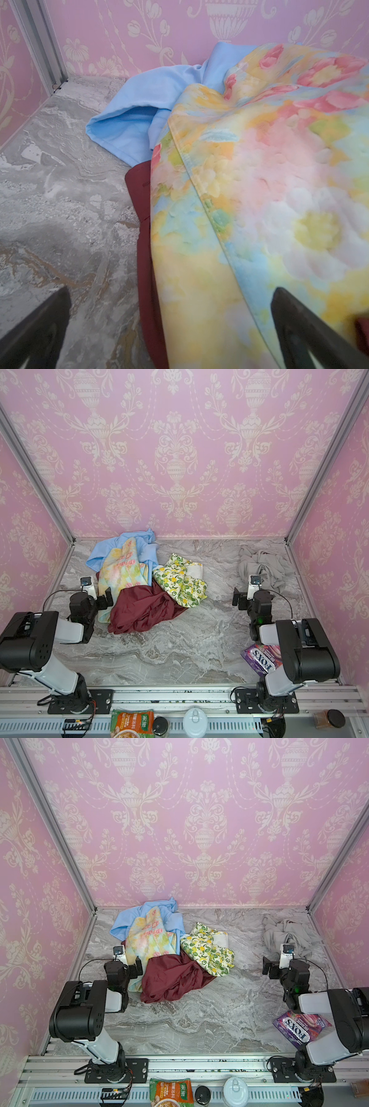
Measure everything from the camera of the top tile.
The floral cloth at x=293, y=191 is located 8.7 centimeters from the end effector's fingertips.
